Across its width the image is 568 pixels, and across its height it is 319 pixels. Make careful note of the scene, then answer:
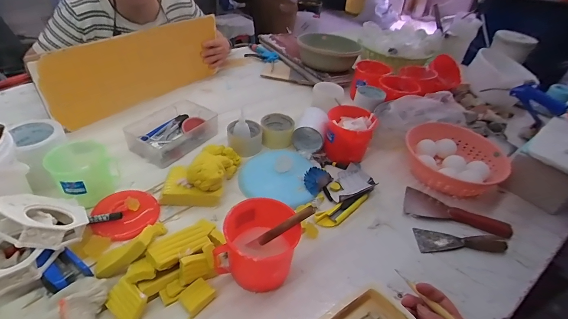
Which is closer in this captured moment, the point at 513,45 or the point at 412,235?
the point at 412,235

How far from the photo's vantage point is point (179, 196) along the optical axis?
0.617m

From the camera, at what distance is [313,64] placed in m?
1.195

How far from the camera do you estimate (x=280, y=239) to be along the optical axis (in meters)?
0.540

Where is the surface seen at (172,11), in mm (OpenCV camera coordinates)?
(-388, -516, 1079)

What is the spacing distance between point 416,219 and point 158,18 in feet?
3.318

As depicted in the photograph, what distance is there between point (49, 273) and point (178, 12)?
93.1 centimetres

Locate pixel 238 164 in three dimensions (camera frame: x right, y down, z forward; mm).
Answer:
(-107, 11, 733)

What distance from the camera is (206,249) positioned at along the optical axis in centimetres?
49.9

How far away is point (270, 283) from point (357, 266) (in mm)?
171

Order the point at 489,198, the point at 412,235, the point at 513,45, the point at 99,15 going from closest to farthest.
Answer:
the point at 412,235
the point at 489,198
the point at 99,15
the point at 513,45

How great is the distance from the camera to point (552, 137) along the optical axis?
0.723m

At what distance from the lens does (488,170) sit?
74.3 centimetres

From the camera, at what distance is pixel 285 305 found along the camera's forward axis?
49.5 centimetres

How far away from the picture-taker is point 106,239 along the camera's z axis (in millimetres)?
546

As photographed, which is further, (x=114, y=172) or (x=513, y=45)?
(x=513, y=45)

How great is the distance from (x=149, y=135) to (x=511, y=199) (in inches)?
34.58

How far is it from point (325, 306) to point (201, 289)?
0.652 feet

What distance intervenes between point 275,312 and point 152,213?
1.005ft

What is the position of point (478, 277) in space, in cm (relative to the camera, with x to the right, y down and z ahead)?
(35.6, 21.5, 56.6)

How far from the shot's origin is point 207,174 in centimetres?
60.2

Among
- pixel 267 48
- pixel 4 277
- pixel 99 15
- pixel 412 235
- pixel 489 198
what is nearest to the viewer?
pixel 4 277

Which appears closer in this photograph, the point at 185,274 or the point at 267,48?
the point at 185,274
